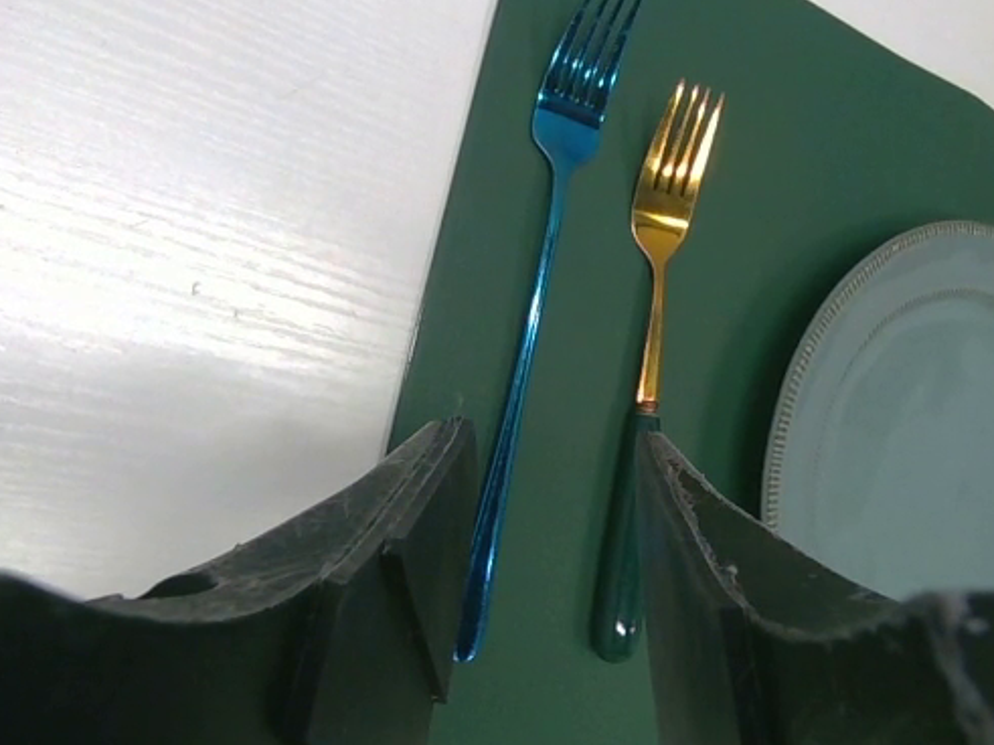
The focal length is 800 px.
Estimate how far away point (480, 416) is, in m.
0.25
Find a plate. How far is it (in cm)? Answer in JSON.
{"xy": [946, 440], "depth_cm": 33.5}
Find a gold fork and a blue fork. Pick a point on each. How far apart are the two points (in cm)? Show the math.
Gold fork: pixel (673, 175), depth ~ 27.3 cm
Blue fork: pixel (582, 73), depth ~ 25.6 cm
Offset in the image plane ~ 4.3 cm
Depth offset = 27.3 - 25.6 = 1.7 cm
Distance = sqrt(offset in the image plane**2 + depth offset**2) = sqrt(4.3**2 + 1.7**2) = 4.6 cm
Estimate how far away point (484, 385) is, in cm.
24.6
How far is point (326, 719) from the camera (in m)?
0.06
